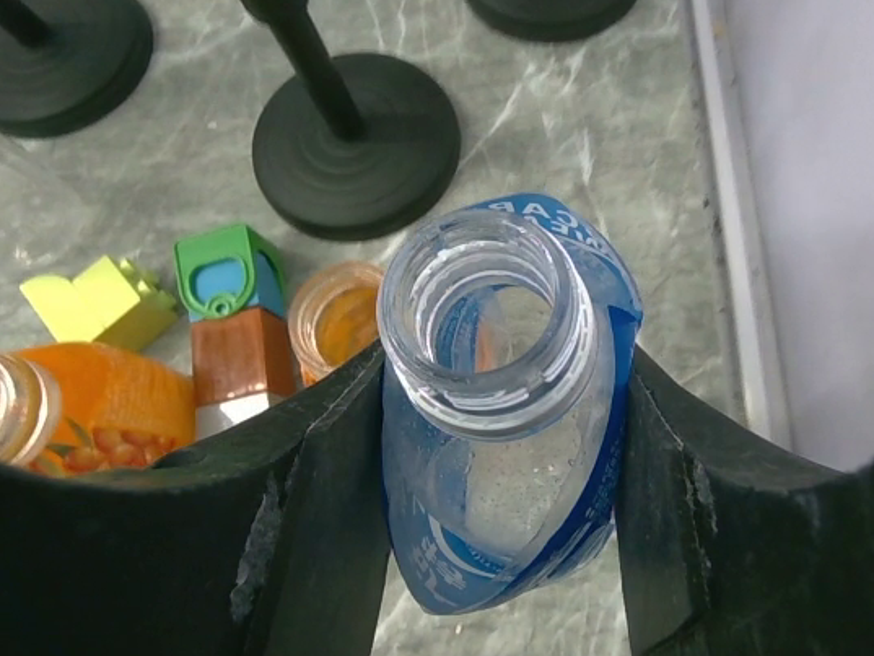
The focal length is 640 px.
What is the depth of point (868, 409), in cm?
24.6
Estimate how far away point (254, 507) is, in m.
0.06
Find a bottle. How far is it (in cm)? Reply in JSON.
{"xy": [508, 306], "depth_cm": 11.7}
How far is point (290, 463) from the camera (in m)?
0.07
